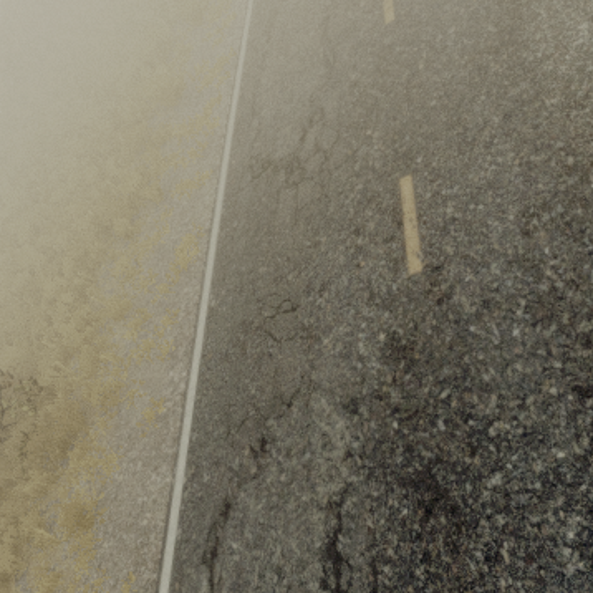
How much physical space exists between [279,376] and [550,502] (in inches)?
144

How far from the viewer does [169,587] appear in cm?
605

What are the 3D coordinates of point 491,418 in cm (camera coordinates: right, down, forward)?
(194, 123, 511)

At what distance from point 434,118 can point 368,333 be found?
3612mm

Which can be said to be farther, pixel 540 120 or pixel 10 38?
pixel 10 38

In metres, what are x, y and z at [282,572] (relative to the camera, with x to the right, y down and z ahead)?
(-0.15, 2.99, 5.31)

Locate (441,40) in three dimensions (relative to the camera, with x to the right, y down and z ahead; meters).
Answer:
(2.32, -3.97, 9.24)

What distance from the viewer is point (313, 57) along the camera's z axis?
11.3 metres

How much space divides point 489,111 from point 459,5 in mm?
2852

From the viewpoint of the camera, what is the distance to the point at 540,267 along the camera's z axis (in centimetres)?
584

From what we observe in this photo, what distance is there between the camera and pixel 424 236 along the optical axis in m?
6.99

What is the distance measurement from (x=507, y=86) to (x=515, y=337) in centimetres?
401

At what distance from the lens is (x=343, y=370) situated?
21.1ft

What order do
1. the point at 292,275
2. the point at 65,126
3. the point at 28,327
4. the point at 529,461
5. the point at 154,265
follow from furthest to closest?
1. the point at 65,126
2. the point at 28,327
3. the point at 154,265
4. the point at 292,275
5. the point at 529,461

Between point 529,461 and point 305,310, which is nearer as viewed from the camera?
point 529,461

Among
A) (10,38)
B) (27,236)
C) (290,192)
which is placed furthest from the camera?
(10,38)

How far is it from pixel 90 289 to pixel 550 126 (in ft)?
29.1

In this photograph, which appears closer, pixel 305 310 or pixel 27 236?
pixel 305 310

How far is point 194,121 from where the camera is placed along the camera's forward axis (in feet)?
44.0

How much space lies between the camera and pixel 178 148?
13137 mm

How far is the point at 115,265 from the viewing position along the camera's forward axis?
1171 centimetres

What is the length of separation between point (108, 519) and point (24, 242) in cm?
973

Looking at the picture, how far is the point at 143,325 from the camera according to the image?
985 cm
